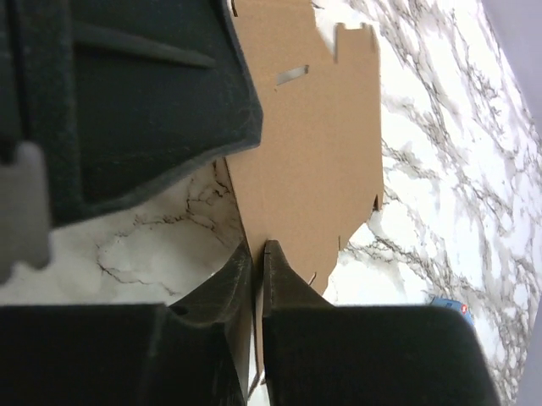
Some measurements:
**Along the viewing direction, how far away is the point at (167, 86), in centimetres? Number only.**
6.5

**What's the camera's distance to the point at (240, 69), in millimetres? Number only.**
92

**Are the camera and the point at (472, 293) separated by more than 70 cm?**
no

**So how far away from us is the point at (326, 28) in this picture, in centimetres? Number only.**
29.4

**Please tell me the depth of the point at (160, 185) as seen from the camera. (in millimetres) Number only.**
61

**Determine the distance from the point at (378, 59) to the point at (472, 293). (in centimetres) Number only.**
31.8

